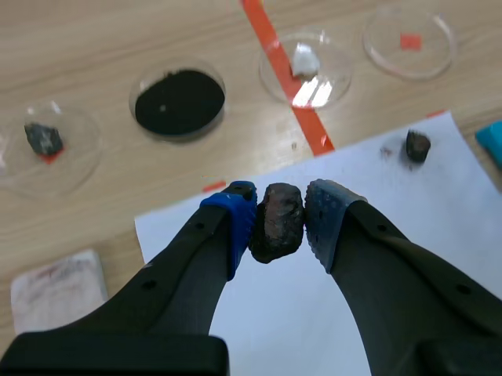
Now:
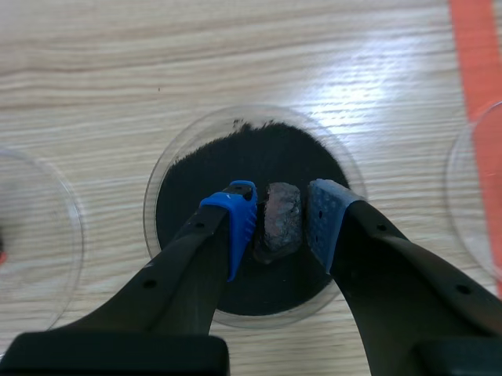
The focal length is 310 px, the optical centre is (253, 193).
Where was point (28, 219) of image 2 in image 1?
[71, 126]
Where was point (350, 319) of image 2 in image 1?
[232, 128]
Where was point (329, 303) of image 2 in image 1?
[221, 125]
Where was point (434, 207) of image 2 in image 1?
[259, 78]
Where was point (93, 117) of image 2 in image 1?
[95, 79]
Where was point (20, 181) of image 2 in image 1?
[64, 112]
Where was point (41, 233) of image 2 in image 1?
[79, 130]
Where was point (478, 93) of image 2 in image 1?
[267, 34]
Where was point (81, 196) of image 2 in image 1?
[96, 111]
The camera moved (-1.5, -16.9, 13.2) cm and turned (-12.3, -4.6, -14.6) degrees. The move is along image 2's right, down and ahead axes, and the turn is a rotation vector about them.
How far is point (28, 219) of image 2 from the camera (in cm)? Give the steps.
In image 1: (71, 126)
Lens distortion: small
Without the rotation = (71, 126) rotated by (12.3, 4.6, 14.6) degrees = (121, 13)
Shift in y = 13 − 219 = -206 px
Pixels from centre = 13 − 193 = -180 px
Depth = (focal length × move down − pixels from centre × move ahead) / shift = (310 × (-16.9) − (-180) × 13.2) / (-206) = (-5239 − (-2376)) / (-206) = -2863 / (-206) = 13.9 cm
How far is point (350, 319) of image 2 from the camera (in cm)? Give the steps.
In image 1: (232, 128)
Lens distortion: small
Without the rotation = (232, 128) rotated by (12.3, 4.6, 14.6) degrees = (283, 55)
Shift in y = 55 − 319 = -264 px
Pixels from centre = 55 − 193 = -138 px
Depth = (focal length × move down − pixels from centre × move ahead) / shift = (310 × (-16.9) − (-138) × 13.2) / (-264) = (-5239 − (-1821.6)) / (-264) = -3417.4 / (-264) = 12.9 cm
